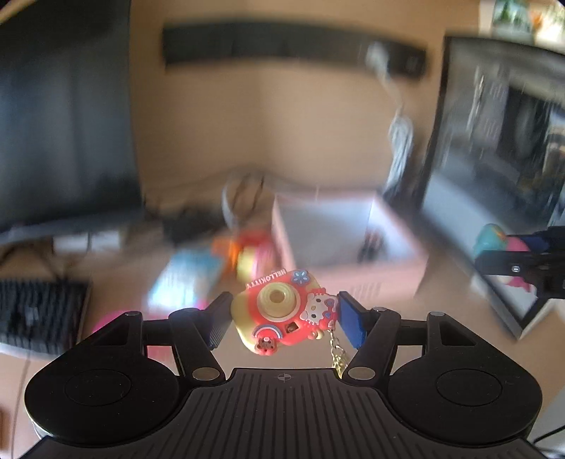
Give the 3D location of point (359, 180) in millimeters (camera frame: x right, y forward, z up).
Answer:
(167, 561, 116)

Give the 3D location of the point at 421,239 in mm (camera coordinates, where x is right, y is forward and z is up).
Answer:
(279, 485, -14)

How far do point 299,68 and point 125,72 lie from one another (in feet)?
0.982

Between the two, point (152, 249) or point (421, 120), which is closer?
point (152, 249)

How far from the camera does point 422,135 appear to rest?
1.718 ft

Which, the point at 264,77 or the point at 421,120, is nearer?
the point at 264,77

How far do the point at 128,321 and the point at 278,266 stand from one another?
31.4cm

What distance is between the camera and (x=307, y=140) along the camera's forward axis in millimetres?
495

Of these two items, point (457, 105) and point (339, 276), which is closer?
point (339, 276)

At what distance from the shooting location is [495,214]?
1.084 feet

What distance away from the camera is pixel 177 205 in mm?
510

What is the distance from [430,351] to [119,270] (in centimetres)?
45.5

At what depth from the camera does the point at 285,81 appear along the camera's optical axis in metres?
0.423

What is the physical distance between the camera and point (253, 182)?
519 millimetres

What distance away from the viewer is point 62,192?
1.007 feet

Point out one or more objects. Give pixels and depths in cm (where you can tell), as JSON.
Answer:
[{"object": "blue tissue pack", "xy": [187, 279], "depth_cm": 32.3}, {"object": "open pink box", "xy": [339, 240], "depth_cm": 46.6}, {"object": "keyboard", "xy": [39, 314]}, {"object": "monitor", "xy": [64, 134]}]

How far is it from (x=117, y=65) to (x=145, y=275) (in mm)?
322

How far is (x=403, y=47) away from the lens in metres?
0.391
